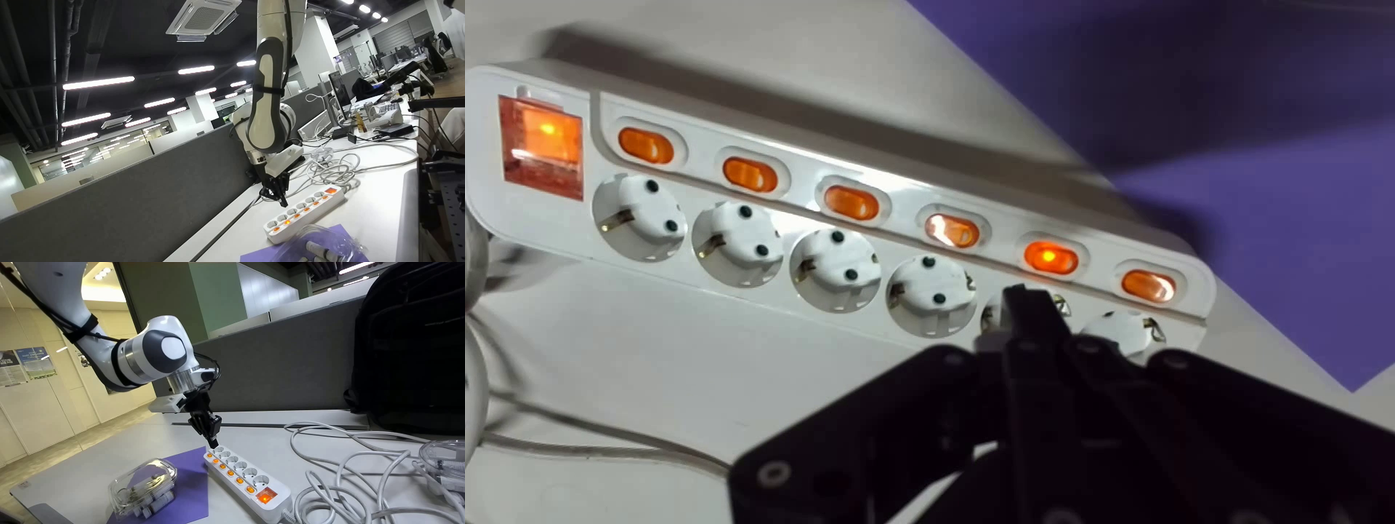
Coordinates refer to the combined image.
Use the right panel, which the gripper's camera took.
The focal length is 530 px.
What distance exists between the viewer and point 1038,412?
95 mm

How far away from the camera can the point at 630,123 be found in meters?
0.209

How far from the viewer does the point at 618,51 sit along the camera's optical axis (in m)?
0.234

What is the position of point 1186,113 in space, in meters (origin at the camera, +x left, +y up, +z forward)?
(-0.107, 0.064, 0.226)

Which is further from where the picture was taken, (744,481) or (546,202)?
(546,202)

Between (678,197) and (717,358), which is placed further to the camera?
(717,358)

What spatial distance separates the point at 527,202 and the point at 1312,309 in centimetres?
35.8

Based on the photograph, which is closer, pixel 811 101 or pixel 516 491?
pixel 811 101

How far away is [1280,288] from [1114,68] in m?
0.133

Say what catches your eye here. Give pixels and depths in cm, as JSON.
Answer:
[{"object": "power strip", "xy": [894, 252], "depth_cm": 22.0}, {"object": "sockets", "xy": [931, 296], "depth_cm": 24.6}]

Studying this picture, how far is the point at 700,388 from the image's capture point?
307 millimetres

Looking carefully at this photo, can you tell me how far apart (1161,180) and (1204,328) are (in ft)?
0.219

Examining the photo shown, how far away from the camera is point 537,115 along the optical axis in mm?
209

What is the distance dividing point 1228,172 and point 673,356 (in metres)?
0.297

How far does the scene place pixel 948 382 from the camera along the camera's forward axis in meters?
0.112

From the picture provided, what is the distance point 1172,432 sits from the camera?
9.1 centimetres

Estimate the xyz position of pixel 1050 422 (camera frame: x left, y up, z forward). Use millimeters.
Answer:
(-20, -27, 93)

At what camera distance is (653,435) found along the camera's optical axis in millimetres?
325
